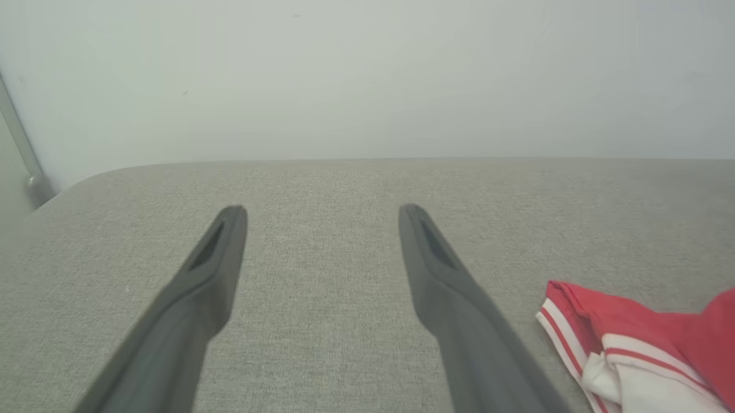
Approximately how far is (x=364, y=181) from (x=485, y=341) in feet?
1.224

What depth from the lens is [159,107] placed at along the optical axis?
2.208 ft

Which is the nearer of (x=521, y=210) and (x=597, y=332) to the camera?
(x=597, y=332)

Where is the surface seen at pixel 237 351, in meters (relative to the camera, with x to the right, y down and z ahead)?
(-0.081, 0.091, 0.240)

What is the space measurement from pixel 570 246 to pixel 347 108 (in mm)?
448

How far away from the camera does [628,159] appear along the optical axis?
0.492m

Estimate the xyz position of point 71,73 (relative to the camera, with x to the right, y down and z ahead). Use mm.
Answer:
(-534, -240, 636)

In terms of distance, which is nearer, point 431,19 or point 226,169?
point 226,169

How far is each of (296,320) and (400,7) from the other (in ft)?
1.692

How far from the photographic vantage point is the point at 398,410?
0.216 metres

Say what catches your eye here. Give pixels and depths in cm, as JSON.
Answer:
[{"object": "garment", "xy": [685, 381], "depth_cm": 21.1}]

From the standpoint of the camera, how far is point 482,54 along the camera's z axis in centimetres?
62.7

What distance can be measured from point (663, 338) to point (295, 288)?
23.1 centimetres

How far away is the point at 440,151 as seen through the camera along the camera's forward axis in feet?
2.350

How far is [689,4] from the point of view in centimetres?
58.9

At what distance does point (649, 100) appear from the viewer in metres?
0.670

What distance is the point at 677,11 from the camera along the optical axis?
59.5cm

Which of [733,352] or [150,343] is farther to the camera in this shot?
[733,352]
